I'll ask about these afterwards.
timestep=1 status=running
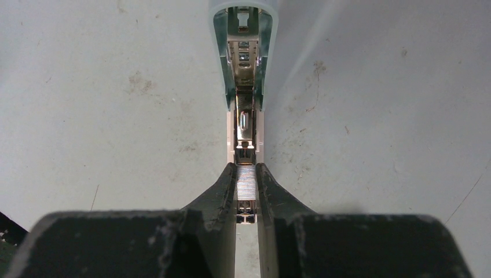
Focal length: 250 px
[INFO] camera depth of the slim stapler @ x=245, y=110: 0.154 meters
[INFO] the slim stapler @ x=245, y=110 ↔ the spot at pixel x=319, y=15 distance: 0.111 meters
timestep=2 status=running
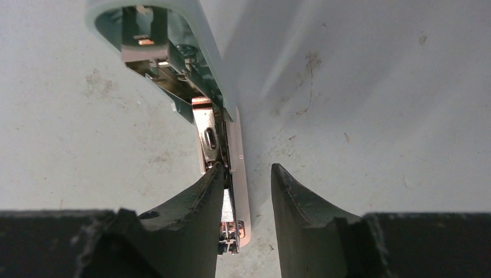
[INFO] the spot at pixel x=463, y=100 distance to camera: 0.163 meters
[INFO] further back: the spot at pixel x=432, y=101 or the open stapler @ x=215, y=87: The spot at pixel x=432, y=101
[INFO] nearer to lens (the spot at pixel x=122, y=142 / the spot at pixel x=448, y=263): The spot at pixel x=448, y=263
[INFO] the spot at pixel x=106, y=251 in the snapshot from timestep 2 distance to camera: 0.036 meters
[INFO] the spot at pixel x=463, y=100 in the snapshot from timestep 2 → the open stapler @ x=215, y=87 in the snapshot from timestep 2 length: 0.165 meters
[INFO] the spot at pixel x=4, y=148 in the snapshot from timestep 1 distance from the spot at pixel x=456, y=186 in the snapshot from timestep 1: 0.388 meters
